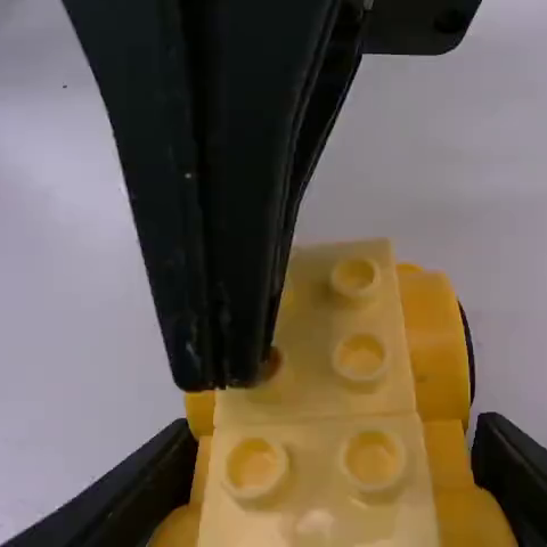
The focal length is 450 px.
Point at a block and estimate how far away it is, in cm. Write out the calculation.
Pixel: (340, 481)
Endpoints: (209, 479), (429, 479)
Apparent span = 429 − 209 = 220 px
Actual span ≈ 3.2 cm
Depth = focal length × actual span ÷ apparent span = 450 × 3.2 ÷ 220 = 6.5 cm
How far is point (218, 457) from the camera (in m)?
0.065
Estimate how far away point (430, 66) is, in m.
0.207
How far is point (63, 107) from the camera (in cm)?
22.0
